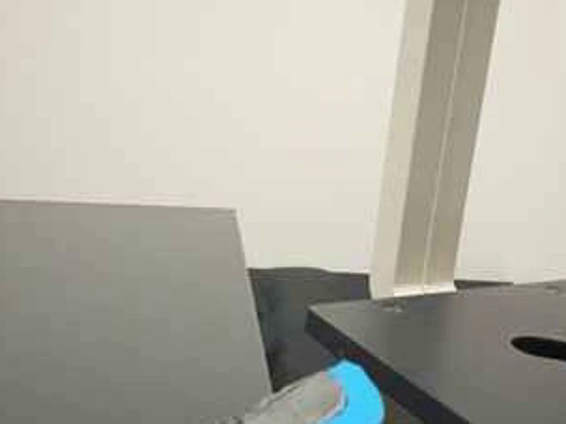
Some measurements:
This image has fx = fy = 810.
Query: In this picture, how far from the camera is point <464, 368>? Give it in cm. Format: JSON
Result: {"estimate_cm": 30.9}
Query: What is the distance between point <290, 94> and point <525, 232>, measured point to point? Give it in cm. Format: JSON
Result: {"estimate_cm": 37.3}
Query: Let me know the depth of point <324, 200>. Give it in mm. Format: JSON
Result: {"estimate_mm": 1127}
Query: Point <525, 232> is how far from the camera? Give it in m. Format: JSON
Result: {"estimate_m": 1.127}
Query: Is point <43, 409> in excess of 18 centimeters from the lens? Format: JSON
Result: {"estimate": true}
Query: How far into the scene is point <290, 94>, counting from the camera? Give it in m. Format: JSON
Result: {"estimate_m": 1.089}
